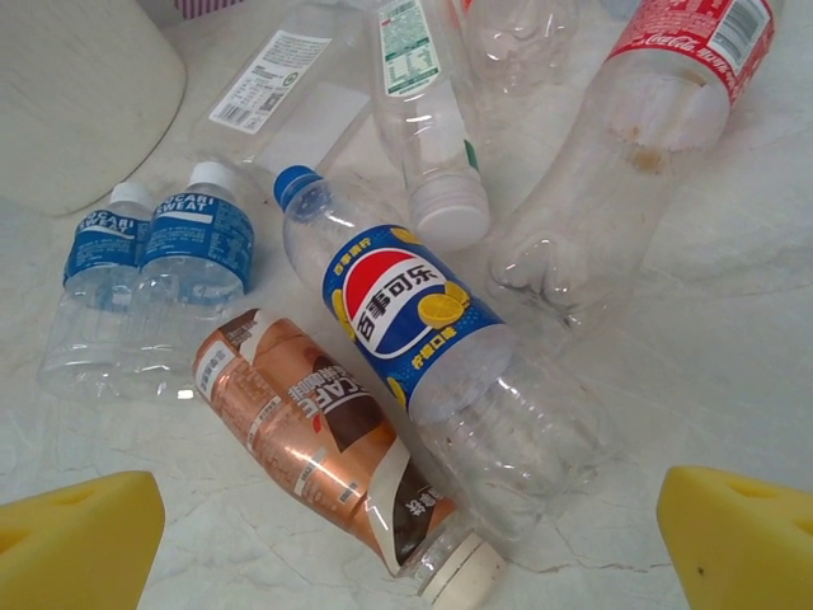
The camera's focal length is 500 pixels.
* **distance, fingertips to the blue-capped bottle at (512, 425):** 9 centimetres
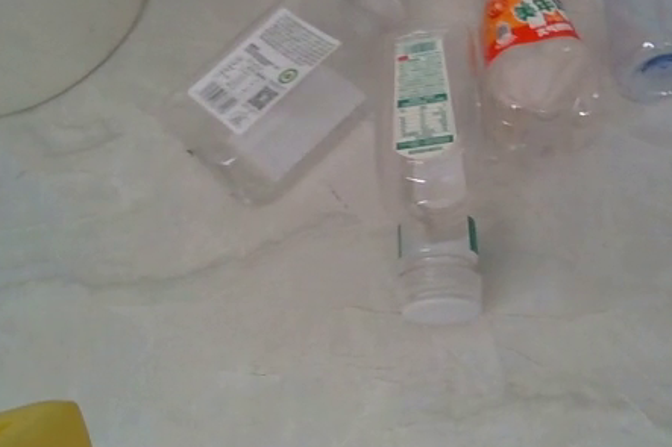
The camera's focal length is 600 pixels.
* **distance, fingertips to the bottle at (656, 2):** 31 centimetres
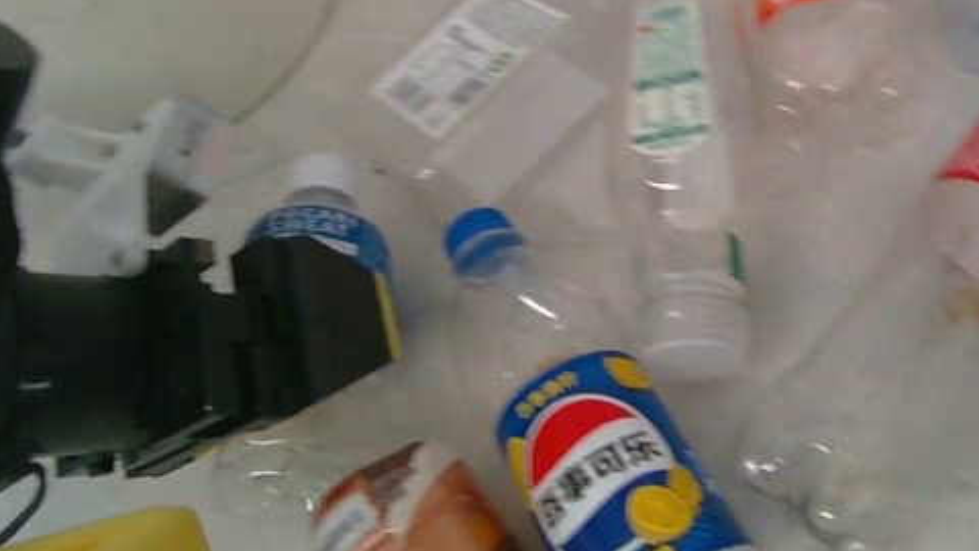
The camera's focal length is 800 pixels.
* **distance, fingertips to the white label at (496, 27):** 32 centimetres
